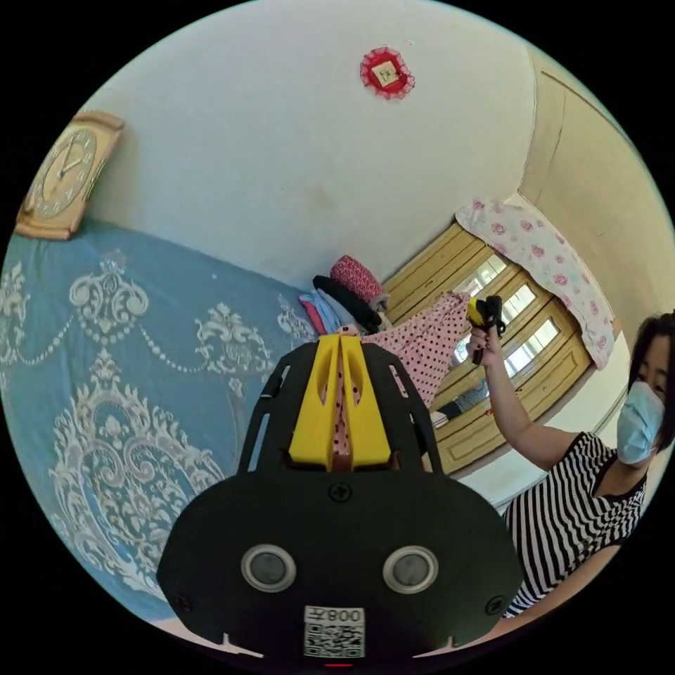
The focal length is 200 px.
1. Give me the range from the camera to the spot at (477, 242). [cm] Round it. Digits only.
134
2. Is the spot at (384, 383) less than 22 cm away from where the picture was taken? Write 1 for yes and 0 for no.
1
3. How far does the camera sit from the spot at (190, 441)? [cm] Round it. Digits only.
28
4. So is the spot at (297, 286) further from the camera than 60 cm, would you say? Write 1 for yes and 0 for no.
1
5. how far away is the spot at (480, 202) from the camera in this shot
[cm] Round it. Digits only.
126
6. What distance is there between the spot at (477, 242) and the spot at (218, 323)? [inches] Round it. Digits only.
76
